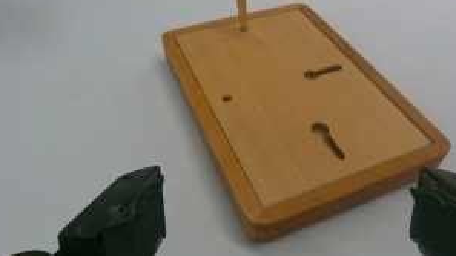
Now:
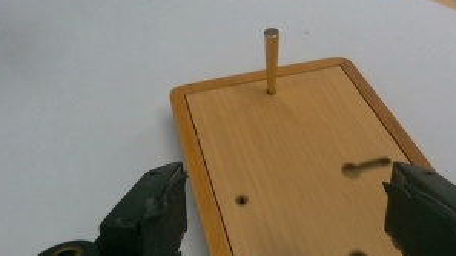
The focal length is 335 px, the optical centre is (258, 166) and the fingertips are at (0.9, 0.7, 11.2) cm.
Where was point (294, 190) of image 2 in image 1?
[267, 90]
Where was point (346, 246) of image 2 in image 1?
[310, 120]
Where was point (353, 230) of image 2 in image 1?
[315, 110]
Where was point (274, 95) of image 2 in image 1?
[246, 32]
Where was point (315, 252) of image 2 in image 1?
[286, 125]
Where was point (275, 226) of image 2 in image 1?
[254, 112]
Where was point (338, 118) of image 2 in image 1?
[299, 43]
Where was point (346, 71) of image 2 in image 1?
[304, 12]
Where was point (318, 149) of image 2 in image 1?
[284, 63]
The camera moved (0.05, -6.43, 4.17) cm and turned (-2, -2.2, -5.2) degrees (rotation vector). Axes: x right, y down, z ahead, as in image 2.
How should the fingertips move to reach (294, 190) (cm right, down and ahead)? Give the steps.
Same point in image 1: (267, 90)
Lens distortion: small
Without the rotation = (267, 90) rotated by (2, 2.2, 5.2) degrees = (287, 79)
Disparity in y = 79 − 190 = -111 px
Pixels from centre = 79 − 166 = -87 px
Depth = (focal length × move down − pixels from centre × move ahead) ÷ disparity = (335 × (-6.43) − (-87) × 4.17) ÷ (-111) = (-2154.05 − (-362.79)) ÷ (-111) = -1791.26 ÷ (-111) = 16.1 cm
Right of the camera = (x − centre x) × depth ÷ focal length = (294 − 258) × 16.1 ÷ 335 = 1.7 cm
Down from the camera = (y − centre y) × depth ÷ focal length = (190 − 166) × 16.1 ÷ 335 = 1.2 cm
From the fingertips = (right, down, depth) − fingertips = (1.7, 1.2, 16.1) − (0.9, 0.7, 11.2) = (0.8, 0.5, 4.9) cm
Between the fingers? no
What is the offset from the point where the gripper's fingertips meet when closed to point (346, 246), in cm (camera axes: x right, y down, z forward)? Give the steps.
Same point in image 1: (310, 120)
Lens distortion: small
Without the rotation = (310, 120) rotated by (2, 2.2, 5.2) degrees = (328, 113)
Disparity in y = 113 − 246 = -133 px
Pixels from centre = 113 − 166 = -53 px
Depth = (focal length × move down − pixels from centre × move ahead) ÷ disparity = (335 × (-6.43) − (-53) × 4.17) ÷ (-133) = (-2154.05 − (-221.01)) ÷ (-133) = -1933.04 ÷ (-133) = 14.5 cm
Right of the camera = (x − centre x) × depth ÷ focal length = (346 − 258) × 14.5 ÷ 335 = 3.8 cm
Down from the camera = (y − centre y) × depth ÷ focal length = (246 − 166) × 14.5 ÷ 335 = 3.5 cm
From the fingertips = (right, down, depth) − fingertips = (3.8, 3.5, 14.5) − (0.9, 0.7, 11.2) = (2.9, 2.8, 3.3) cm
Between the fingers? no
